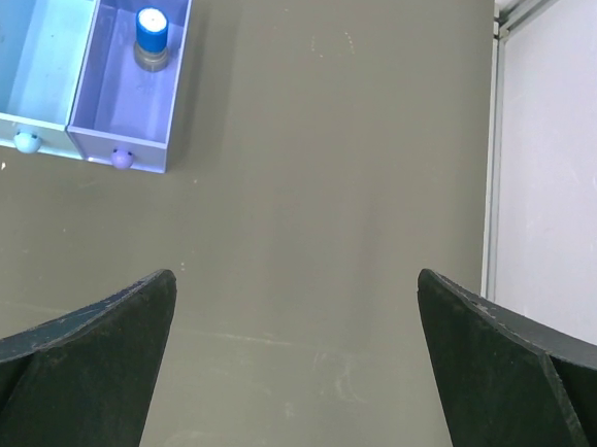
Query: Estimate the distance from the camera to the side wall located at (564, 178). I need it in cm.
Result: 46.6
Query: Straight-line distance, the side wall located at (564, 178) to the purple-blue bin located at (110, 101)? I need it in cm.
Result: 50.7
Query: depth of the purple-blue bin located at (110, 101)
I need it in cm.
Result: 39.6
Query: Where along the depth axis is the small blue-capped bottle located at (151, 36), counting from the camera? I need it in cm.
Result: 35.9
